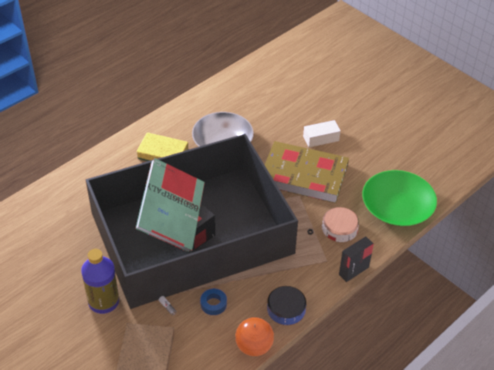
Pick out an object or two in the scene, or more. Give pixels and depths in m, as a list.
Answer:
- can (286, 305): 1.867 m
- bowl (399, 197): 2.123 m

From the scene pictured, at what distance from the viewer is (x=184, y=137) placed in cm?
226.1

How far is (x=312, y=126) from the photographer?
2.242m

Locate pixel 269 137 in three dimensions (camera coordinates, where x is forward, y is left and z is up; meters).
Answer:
(2.265, -0.060, 0.124)

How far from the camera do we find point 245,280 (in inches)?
76.93

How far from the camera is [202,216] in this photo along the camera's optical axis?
1.973 meters

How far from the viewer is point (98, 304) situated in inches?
73.38

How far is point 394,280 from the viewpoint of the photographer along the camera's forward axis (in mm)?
3005

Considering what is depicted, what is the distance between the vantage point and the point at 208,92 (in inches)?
93.78

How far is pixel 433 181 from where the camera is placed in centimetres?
216.6

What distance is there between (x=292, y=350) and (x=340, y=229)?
0.913m

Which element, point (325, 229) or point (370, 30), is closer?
point (325, 229)

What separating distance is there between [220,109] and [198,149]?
0.983 feet

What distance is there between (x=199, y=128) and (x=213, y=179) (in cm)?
17.0

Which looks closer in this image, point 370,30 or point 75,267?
point 75,267

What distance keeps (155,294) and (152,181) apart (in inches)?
9.87

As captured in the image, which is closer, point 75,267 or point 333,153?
point 75,267

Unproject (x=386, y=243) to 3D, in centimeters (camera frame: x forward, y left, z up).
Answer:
(203.1, -32.7, -13.7)
